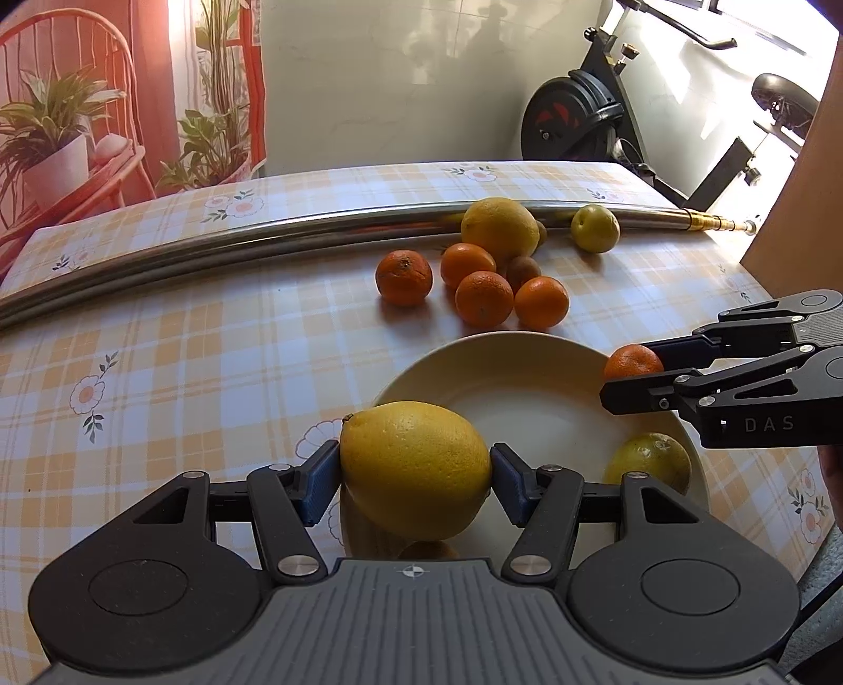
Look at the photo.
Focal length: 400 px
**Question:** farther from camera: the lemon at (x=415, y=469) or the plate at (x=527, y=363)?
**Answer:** It would be the plate.

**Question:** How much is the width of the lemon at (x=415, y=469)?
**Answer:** 51 mm or so.

